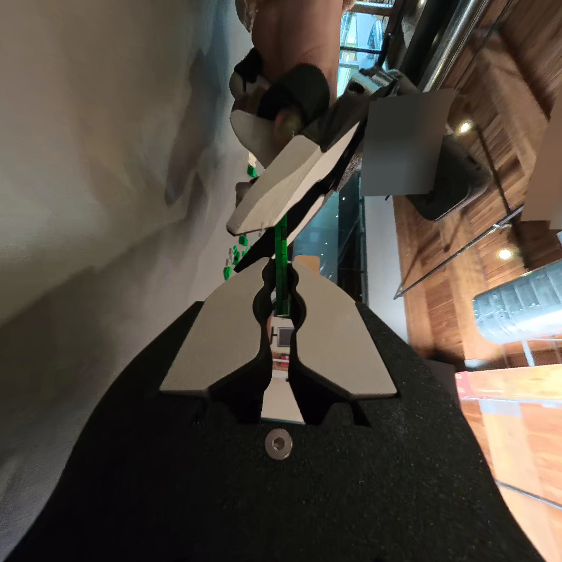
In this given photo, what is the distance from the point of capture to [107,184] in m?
0.080

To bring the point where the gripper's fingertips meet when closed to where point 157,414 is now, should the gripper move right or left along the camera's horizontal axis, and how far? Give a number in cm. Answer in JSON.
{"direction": "left", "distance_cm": 3.1}

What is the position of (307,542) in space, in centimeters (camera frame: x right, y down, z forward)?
(0.4, 4.2, 3.8)

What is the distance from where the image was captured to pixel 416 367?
2.76 inches

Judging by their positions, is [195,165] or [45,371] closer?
[45,371]

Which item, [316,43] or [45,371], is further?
[316,43]

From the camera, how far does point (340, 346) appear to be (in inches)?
3.01

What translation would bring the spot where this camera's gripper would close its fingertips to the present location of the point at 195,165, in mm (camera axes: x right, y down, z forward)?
(-54, -63, 4)

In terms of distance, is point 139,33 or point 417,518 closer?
point 417,518

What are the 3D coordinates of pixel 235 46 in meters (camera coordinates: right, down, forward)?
(-0.038, -0.195, 0.197)

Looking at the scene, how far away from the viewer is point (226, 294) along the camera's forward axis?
9.9 cm

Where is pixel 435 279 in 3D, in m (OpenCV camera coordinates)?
(2.709, -0.028, 4.122)

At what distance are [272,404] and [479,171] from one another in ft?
13.174

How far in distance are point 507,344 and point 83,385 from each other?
12.507ft

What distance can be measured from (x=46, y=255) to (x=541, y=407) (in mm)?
3626

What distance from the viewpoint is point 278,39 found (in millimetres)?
133

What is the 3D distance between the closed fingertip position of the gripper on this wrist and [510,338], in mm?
2653

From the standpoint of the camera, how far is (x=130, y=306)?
0.101 metres

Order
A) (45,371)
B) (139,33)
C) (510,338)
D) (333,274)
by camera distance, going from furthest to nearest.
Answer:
1. (333,274)
2. (510,338)
3. (139,33)
4. (45,371)

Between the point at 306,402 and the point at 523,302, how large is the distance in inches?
97.52

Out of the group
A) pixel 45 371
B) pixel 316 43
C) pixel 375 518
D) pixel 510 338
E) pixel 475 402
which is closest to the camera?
pixel 375 518

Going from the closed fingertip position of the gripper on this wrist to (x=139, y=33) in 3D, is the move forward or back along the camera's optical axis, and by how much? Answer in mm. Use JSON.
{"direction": "back", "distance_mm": 57}

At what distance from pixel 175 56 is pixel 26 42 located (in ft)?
0.261

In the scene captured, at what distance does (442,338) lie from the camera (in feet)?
12.384

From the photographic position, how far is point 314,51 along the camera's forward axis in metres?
0.128

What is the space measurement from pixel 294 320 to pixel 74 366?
0.255 ft

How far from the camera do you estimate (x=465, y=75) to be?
3.710 m
